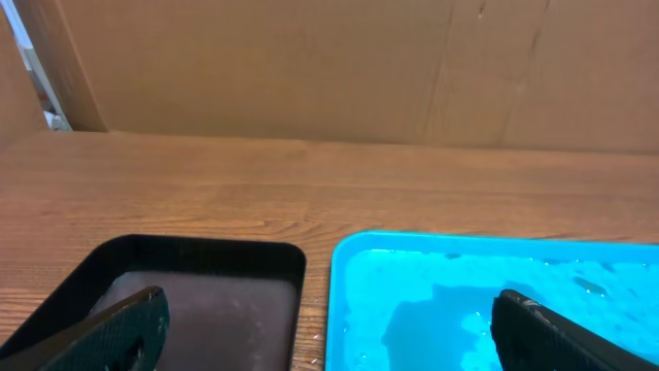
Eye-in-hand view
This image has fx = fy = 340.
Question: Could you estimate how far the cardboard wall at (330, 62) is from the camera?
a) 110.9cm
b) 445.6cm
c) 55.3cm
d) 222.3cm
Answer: c

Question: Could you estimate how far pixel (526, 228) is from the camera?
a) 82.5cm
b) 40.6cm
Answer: b

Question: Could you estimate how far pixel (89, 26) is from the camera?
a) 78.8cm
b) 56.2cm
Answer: b

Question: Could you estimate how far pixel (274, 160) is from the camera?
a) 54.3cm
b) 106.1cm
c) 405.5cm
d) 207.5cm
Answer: a

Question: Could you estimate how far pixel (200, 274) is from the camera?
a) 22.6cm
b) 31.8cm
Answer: b

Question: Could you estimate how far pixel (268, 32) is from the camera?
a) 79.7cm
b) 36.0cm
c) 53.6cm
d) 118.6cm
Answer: c

